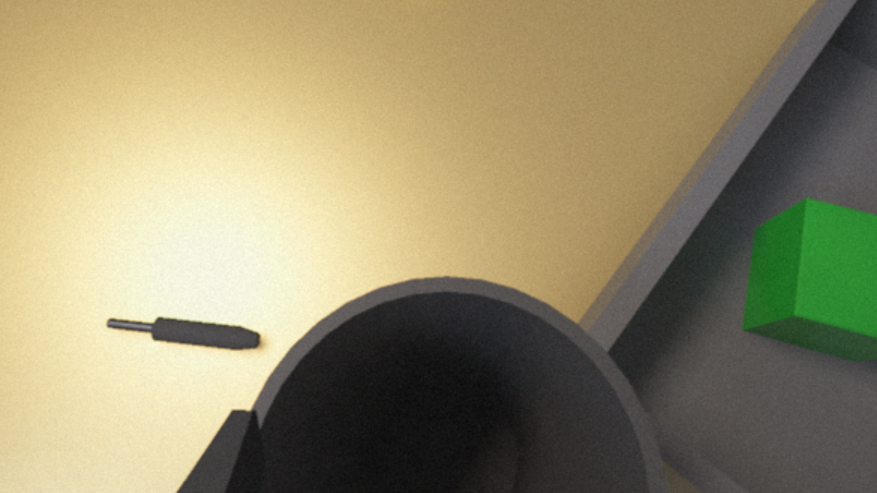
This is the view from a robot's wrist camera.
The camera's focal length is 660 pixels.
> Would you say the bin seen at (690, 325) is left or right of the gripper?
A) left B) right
B
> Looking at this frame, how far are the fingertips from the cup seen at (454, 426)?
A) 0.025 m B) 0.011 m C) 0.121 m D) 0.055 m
C
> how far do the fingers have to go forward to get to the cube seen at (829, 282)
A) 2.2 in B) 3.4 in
B
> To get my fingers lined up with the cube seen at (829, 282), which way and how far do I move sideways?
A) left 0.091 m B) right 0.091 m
B
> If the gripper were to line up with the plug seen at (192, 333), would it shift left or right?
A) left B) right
A
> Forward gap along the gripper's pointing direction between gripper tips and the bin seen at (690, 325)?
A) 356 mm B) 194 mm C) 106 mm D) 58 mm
C
